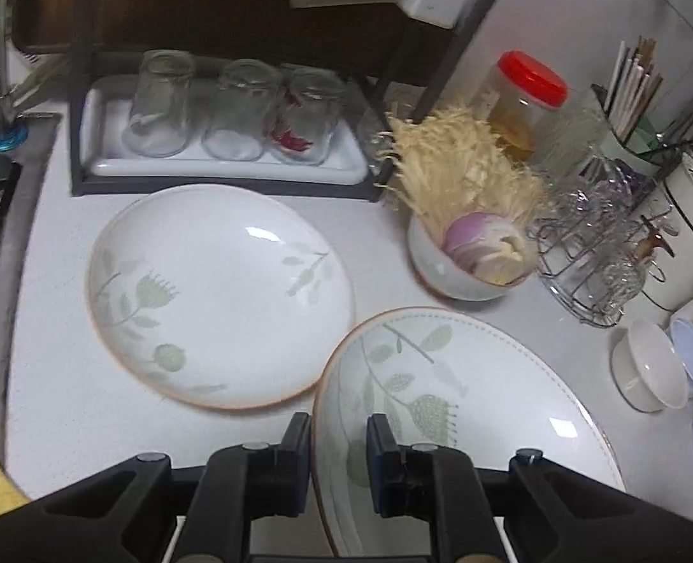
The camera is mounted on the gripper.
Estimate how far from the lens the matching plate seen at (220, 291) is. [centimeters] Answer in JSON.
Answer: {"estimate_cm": 34.7}
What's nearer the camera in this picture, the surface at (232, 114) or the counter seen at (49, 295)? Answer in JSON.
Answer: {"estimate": "counter seen at (49, 295)"}
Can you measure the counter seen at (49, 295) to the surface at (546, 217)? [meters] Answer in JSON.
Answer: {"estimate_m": 0.552}
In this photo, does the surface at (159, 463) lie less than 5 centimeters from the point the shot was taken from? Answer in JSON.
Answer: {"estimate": false}
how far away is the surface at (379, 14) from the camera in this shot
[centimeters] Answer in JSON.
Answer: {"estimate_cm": 38.2}
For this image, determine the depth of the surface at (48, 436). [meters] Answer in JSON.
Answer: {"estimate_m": 0.237}
